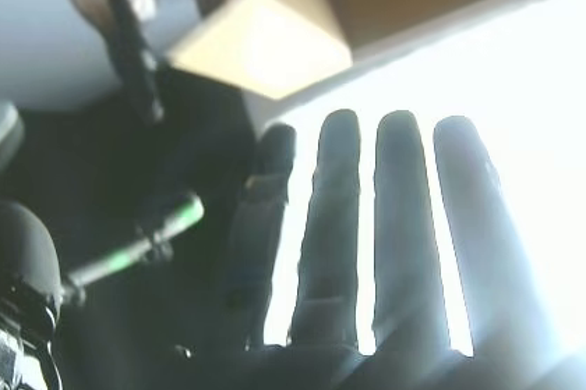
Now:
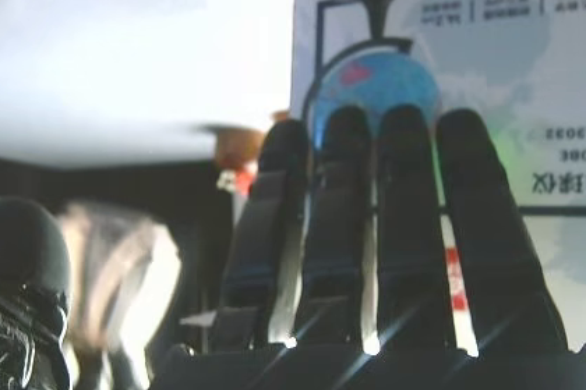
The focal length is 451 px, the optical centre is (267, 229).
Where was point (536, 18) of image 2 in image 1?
out of view
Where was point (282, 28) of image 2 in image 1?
out of view
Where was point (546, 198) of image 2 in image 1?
out of view
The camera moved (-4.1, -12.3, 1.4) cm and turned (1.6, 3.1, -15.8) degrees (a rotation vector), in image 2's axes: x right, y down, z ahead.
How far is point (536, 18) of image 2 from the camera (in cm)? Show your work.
In image 1: out of view, so can't triangulate
Depth ≈ 13.5 cm
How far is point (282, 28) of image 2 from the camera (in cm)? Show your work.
In image 1: out of view, so can't triangulate
Depth ≈ 21.3 cm
